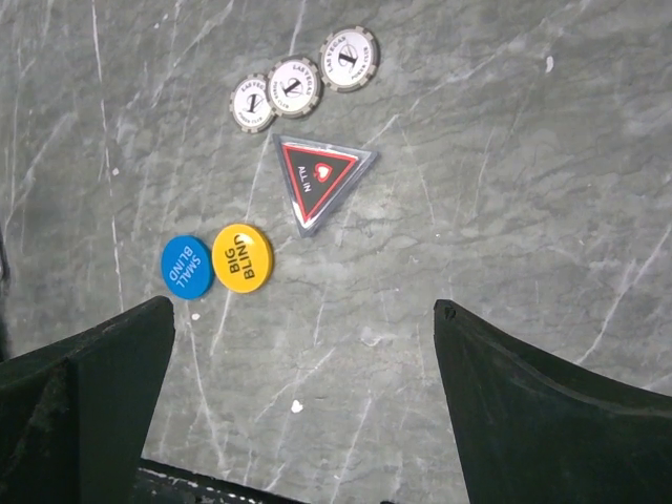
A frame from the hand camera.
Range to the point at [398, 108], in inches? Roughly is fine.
Estimated at 11in.
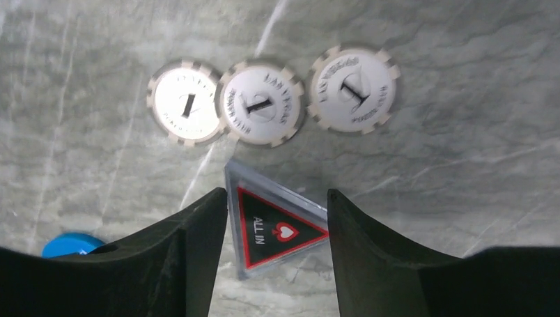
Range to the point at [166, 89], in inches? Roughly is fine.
Estimated at 5in.
